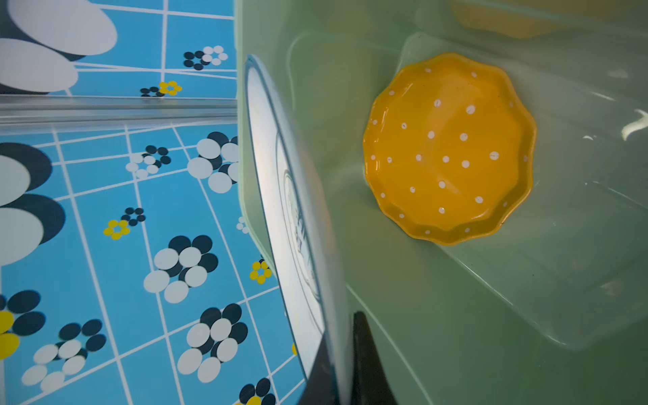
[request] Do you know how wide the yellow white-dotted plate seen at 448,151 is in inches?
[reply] approx. 7.2 inches
